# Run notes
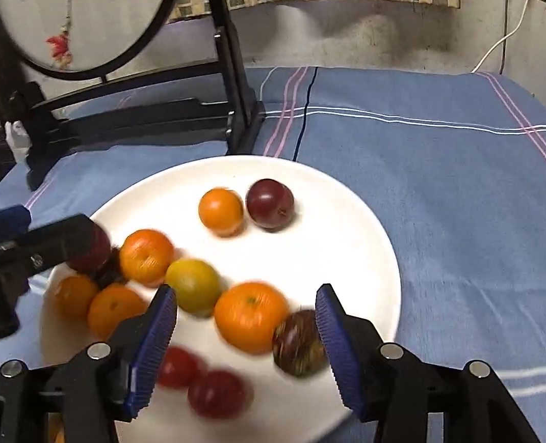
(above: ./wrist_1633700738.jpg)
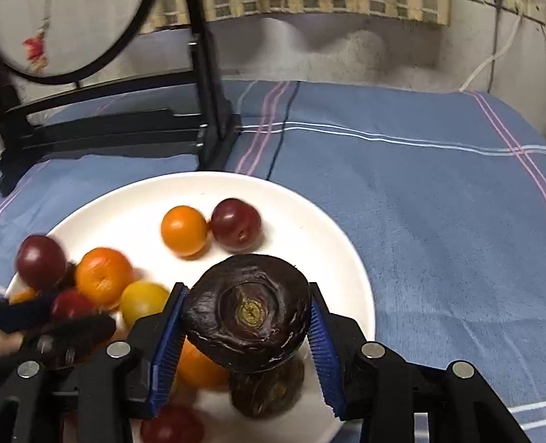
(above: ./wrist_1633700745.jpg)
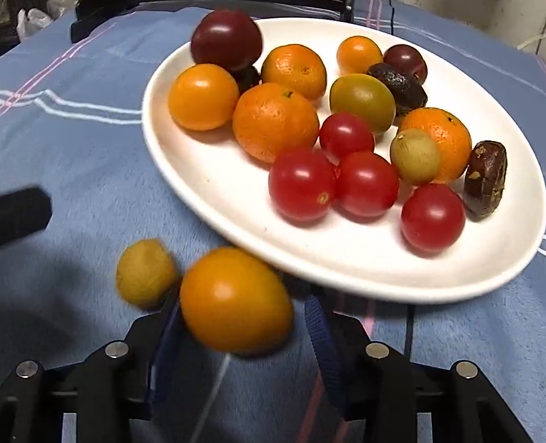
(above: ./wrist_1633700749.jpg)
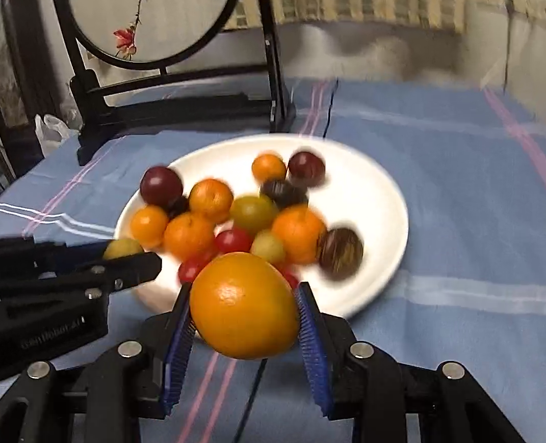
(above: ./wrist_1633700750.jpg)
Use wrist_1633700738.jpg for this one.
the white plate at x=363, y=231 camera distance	21.6 centimeters
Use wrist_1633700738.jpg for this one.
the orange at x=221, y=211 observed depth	23.8 centimeters
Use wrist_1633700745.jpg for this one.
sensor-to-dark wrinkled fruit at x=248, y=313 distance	10.0 centimeters
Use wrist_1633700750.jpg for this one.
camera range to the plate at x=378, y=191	28.2 centimeters
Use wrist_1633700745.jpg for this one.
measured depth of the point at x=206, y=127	28.7 centimeters
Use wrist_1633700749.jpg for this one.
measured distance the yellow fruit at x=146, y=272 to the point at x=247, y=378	5.6 centimeters
